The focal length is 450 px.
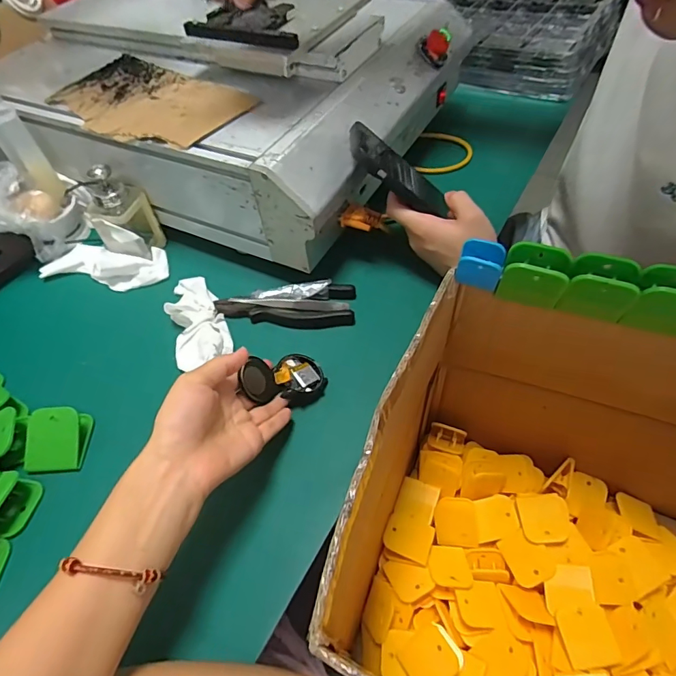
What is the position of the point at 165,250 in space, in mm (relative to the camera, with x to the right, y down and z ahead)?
(-222, -113, 581)

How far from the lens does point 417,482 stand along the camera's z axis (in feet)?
1.864

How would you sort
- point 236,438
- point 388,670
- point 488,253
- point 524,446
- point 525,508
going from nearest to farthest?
point 236,438, point 488,253, point 388,670, point 525,508, point 524,446

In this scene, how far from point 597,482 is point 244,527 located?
450 millimetres

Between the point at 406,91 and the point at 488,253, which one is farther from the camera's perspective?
the point at 406,91

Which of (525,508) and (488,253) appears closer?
(488,253)

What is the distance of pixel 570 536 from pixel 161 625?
429mm

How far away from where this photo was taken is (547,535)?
505 mm

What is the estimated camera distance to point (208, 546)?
347mm

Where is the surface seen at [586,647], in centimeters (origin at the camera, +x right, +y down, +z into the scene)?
(24.4, 30.4, 44.2)

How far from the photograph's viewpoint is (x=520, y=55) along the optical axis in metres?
0.718

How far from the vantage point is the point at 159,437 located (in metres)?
0.289

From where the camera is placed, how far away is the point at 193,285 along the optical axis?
0.518m

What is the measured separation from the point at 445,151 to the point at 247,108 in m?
0.306

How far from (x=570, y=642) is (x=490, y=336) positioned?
1.034 feet

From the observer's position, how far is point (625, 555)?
0.494 metres

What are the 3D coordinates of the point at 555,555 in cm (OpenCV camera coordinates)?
(24.0, 24.0, 49.9)

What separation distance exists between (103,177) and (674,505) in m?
0.817

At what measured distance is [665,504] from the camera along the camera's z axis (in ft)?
1.994

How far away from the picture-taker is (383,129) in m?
0.502

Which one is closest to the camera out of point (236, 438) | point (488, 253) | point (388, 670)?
point (236, 438)

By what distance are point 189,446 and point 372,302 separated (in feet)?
0.940
